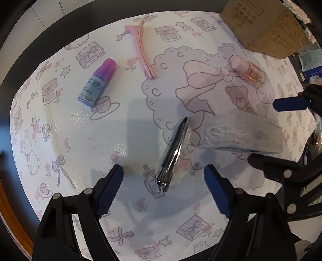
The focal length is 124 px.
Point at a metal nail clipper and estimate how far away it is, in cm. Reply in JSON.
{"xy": [173, 152], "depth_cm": 11.3}
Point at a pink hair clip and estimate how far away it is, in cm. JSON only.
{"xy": [139, 49], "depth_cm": 11.8}
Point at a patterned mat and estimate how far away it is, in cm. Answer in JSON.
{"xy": [80, 140], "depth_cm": 10.7}
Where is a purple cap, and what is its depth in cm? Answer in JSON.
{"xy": [106, 68], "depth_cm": 10.0}
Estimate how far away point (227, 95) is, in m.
0.130
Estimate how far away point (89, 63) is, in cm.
11.3
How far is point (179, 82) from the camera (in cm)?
12.4
